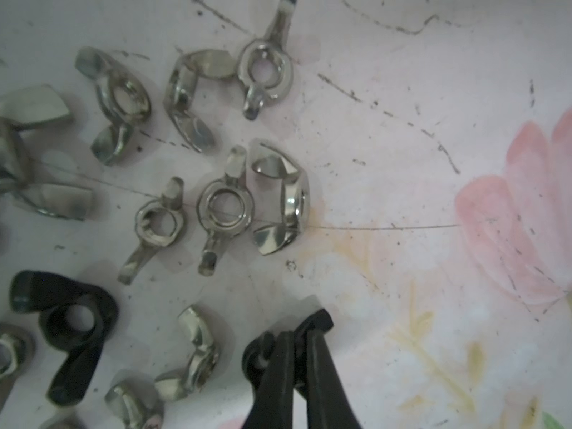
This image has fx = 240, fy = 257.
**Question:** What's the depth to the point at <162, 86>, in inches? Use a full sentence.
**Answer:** The range from the camera to the point at <162, 86> is 3.4 inches.

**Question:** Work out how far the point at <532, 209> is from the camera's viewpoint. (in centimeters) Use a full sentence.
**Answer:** Measured from the camera, the point at <532, 209> is 12.2 centimeters away.

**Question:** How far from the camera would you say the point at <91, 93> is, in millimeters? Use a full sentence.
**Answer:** The point at <91, 93> sits 84 millimeters from the camera.

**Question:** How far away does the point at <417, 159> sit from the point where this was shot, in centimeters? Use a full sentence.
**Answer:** In this image, the depth of the point at <417, 159> is roughly 10.7 centimeters.

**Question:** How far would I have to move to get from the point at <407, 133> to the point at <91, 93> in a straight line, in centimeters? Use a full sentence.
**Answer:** Measured point to point, the point at <407, 133> and the point at <91, 93> are 12.2 centimeters apart.

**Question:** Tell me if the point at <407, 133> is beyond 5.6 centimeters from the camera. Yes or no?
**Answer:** yes

